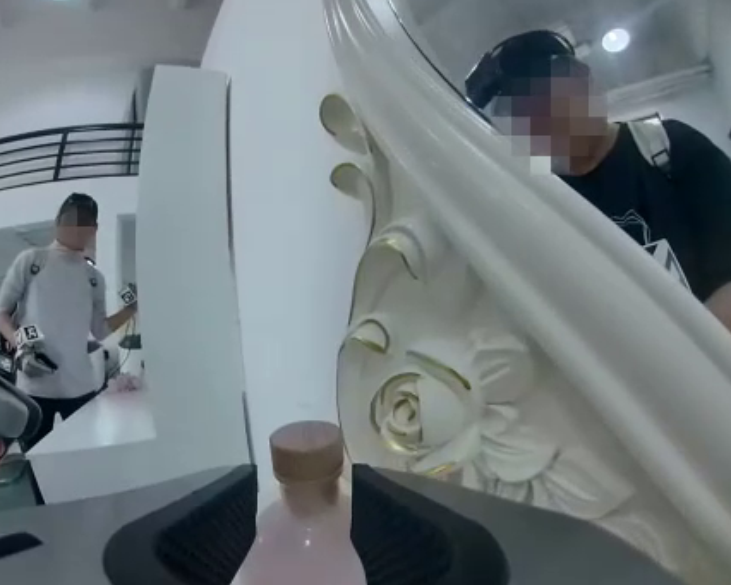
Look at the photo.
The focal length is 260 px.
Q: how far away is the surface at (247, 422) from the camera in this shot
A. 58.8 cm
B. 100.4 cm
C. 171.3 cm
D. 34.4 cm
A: A
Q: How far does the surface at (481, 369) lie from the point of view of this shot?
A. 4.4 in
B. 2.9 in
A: A
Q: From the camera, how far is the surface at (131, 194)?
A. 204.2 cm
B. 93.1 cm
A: A
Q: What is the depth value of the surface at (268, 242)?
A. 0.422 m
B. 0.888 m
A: A
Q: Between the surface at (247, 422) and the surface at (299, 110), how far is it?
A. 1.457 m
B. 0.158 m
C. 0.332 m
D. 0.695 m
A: D
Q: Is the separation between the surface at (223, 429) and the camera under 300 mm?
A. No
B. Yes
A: A
